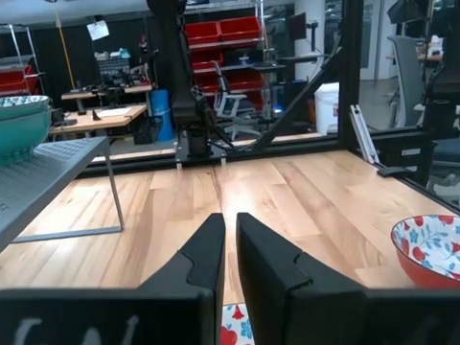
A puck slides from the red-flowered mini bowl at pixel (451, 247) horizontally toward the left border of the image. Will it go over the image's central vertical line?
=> Yes
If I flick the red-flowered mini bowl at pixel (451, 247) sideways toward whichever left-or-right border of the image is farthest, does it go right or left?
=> Left
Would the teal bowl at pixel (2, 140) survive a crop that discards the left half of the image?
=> No
